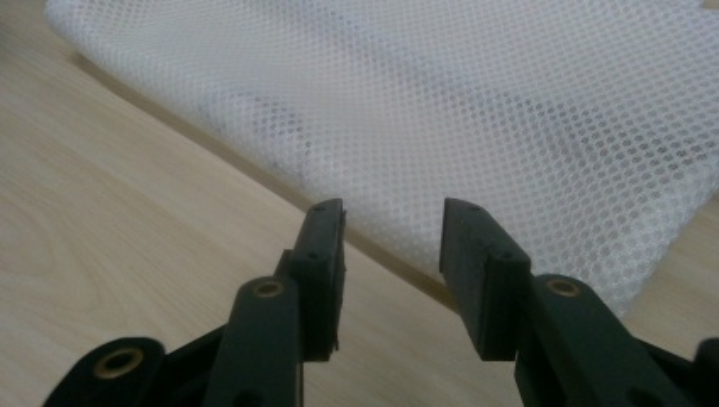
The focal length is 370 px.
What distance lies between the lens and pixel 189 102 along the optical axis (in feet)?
0.580

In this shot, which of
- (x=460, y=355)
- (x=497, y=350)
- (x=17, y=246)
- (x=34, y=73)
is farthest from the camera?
(x=34, y=73)

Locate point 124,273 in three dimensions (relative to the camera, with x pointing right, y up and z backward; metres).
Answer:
(-0.101, -0.031, -0.158)

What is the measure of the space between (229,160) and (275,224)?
0.139ft

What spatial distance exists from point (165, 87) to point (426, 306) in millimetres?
161

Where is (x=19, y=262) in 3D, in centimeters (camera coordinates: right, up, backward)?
(-15.3, -2.7, -16.5)

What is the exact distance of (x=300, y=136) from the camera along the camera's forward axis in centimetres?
16.3

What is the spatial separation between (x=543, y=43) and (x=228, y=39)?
0.552 feet

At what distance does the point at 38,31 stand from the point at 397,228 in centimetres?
25.0

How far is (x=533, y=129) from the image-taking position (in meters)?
0.169

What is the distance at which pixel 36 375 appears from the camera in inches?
5.69

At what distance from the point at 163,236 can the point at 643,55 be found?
24.6 centimetres

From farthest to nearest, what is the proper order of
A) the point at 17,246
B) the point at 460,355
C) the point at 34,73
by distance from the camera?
the point at 34,73 → the point at 17,246 → the point at 460,355

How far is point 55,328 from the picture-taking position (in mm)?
151

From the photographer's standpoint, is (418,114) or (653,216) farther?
(418,114)

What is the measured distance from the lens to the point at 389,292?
0.150 metres

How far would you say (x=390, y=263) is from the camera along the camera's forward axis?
15.4cm

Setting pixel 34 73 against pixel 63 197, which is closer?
pixel 63 197

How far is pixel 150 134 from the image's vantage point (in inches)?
7.38

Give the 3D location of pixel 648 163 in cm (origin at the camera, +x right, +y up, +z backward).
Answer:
(12.2, 1.7, -15.3)

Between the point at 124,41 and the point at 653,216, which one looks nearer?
the point at 653,216

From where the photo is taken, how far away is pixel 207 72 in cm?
18.5

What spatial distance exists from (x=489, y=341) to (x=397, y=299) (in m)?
0.077
